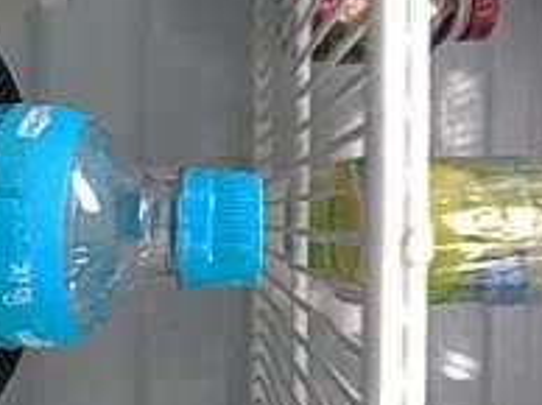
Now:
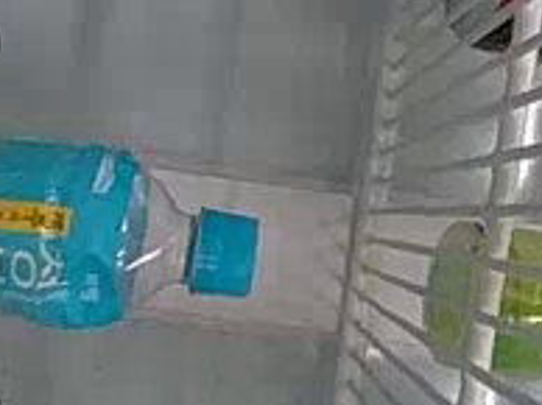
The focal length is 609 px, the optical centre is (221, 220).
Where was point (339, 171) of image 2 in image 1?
[238, 161]
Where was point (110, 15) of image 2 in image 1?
[45, 64]
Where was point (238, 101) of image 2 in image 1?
[152, 116]
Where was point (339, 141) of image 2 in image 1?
[232, 136]
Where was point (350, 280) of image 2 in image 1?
hidden
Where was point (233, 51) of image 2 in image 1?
[142, 79]
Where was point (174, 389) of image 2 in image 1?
[133, 341]
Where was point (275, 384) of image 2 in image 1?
[209, 326]
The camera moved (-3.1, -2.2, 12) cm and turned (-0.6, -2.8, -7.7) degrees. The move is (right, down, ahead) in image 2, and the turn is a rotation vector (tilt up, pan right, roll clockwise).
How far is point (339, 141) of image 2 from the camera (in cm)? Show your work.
Same point in image 1: (232, 136)
Lens distortion: small
With the camera's turn undone = (232, 136) rotated by (0.6, 2.8, 7.7) degrees = (273, 134)
Disparity in x = 273 - 339 = -66 px
Pixels from centre = 273 - 221 = 52 px
Depth = (focal length * move right - pixels from centre * move ahead) / disparity = (609 * (-3.1) - 52 * 12) / (-66) = (-1887.9 - 624) / (-66) = -2511.9 / (-66) = 38.1 cm
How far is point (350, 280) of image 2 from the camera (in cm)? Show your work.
Same point in image 1: hidden, so can't triangulate
Depth ≈ 36.0 cm
